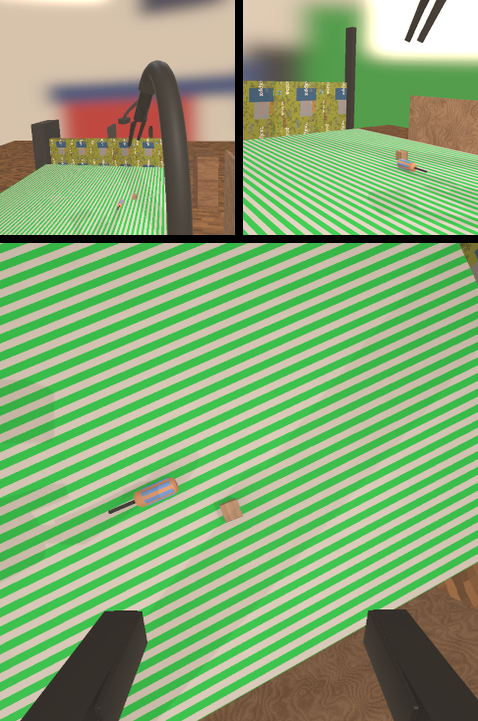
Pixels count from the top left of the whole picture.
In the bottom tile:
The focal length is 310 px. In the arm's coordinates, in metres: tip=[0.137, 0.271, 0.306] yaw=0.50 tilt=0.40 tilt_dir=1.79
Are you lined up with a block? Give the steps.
Block: pixel (231, 510)
Going straight down, the gripper lands at: (226, 520)
Gap right in the picture ≈ 0.005 m
Gap up in the picture ≈ 0.014 m
Picture right, in the arm's axes = (cos(yaw), sin(yaw)) = (cos(0.50), sin(0.50)) = (0.878, 0.479)
Picture up, in the arm's axes = (-sin(yaw), cos(yaw)) = (-0.479, 0.878)
Move = gap right · picture right + gap up · picture up = 0.005 · (0.878, 0.479) + 0.014 · (-0.479, 0.878) = (-0.002, 0.015) m
Goal = tip + move = (0.137, 0.271) + (-0.002, 0.015) = (0.135, 0.286) m
Length of the move = √((-0.002)² + 0.015²) = 0.015 m
Lined up (within 0.02 m)? 0.015 < 0.02, so yes
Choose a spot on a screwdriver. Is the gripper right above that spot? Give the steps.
Screwdriver: pixel (151, 494)
Going straight down, the gripper lands at: (226, 520)
Gap right in the picture ≈ -0.081 m
Gap up in the picture ≈ 0.033 m
Picture right, in the arm's axes = (cos(yaw), sin(yaw)) = (cos(0.50), sin(0.50)) = (0.878, 0.479)
Picture up, in the arm's axes = (-sin(yaw), cos(yaw)) = (-0.479, 0.878)
Move = gap right · picture right + gap up · picture up = -0.081 · (0.878, 0.479) + 0.033 · (-0.479, 0.878) = (-0.087, -0.010) m
Goal = tip + move = (0.137, 0.271) + (-0.087, -0.010) = (0.050, 0.261) m
Length of the move = √((-0.087)² + (-0.010)²) = 0.088 m
Lined up (within 0.02 m)? 0.088 ≥ 0.02, so no
